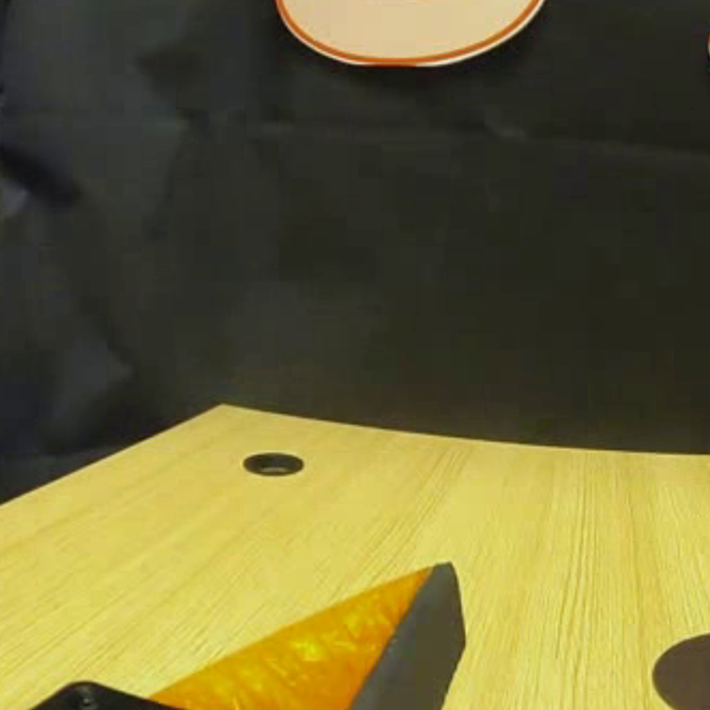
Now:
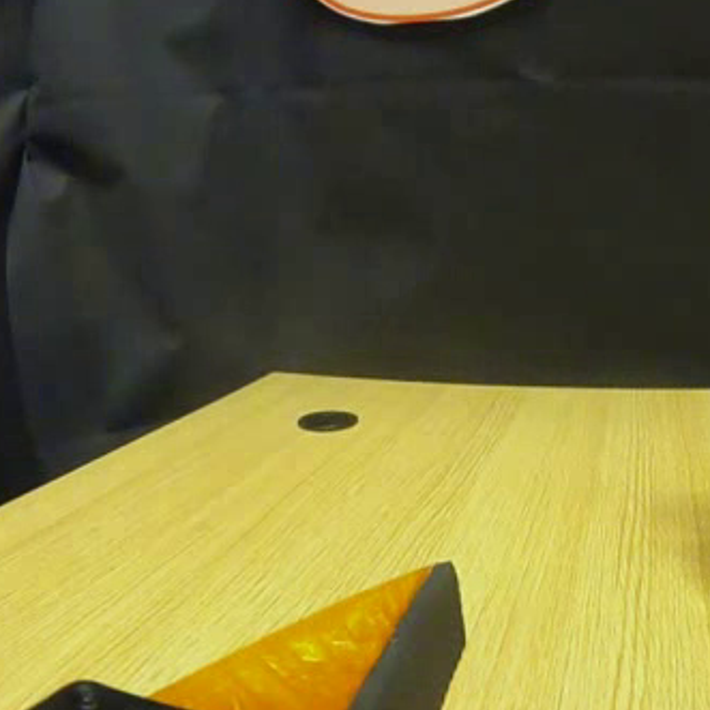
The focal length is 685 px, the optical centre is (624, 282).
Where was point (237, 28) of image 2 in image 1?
[208, 53]
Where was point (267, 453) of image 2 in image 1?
[213, 494]
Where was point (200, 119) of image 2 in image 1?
[165, 144]
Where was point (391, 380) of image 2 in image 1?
[339, 424]
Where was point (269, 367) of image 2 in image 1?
[216, 402]
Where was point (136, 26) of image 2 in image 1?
[108, 44]
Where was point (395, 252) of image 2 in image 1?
[350, 296]
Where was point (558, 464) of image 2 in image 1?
[501, 525]
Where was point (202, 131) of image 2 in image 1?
[166, 158]
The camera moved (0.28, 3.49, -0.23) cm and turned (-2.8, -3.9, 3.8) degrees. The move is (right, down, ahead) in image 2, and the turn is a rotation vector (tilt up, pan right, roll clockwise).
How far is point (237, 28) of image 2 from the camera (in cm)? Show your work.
Same point in image 1: (208, 53)
Lens distortion: too large to triangulate
Estimated depth ≈ 56.9 cm
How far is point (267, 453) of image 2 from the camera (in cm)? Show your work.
Same point in image 1: (213, 494)
Lens distortion: too large to triangulate
Estimated depth ≈ 50.7 cm
